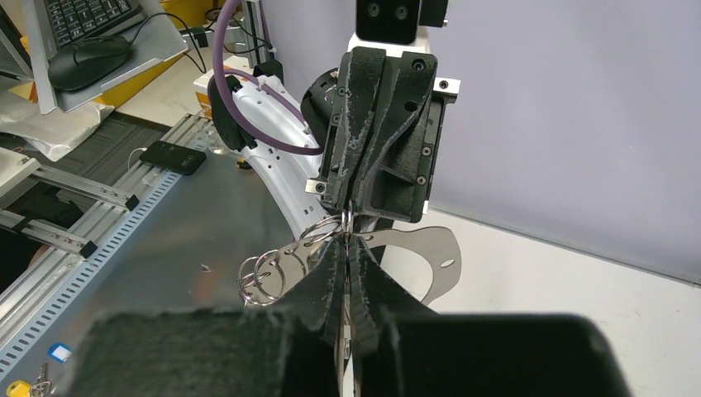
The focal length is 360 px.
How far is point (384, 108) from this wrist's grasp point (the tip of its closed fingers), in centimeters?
9.3

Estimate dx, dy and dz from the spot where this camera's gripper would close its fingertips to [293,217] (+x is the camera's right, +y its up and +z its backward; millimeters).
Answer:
(-87, -6, -399)

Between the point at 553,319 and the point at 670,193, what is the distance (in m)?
0.821

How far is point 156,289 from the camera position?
65.6 centimetres

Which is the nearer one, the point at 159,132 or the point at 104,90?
the point at 104,90

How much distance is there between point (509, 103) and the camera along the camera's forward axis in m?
0.615

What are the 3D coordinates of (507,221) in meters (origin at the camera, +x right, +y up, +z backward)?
(0.359, -0.045, -0.819)

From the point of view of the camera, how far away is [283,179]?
1.724ft

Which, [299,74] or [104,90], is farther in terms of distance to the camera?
[299,74]

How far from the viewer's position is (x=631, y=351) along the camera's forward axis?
624 millimetres

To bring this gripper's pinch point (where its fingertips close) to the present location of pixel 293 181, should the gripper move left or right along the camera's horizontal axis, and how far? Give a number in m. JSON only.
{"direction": "left", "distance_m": 0.084}

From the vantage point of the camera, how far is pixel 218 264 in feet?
2.278

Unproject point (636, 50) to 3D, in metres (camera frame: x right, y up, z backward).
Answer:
(0.401, 0.211, -0.496)

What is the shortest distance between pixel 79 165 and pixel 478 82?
82.54 inches

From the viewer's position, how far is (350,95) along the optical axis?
210mm

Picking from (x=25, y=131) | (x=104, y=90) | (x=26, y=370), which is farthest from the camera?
(x=25, y=131)

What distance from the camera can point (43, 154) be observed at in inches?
75.84

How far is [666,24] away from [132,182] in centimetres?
99.6

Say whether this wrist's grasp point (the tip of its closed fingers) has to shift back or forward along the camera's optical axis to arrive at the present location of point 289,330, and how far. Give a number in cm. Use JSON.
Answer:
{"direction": "back", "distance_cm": 11.5}

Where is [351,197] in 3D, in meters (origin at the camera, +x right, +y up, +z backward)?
(0.000, 0.002, -0.160)

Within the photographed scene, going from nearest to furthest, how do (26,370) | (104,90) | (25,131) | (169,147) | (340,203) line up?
(340,203)
(104,90)
(26,370)
(169,147)
(25,131)

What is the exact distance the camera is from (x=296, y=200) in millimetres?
539

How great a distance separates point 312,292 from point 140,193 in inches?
33.23

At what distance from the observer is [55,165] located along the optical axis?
188.6 cm

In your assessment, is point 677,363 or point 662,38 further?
point 677,363

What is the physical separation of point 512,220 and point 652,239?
0.266 meters

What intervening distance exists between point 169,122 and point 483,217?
6.317 feet
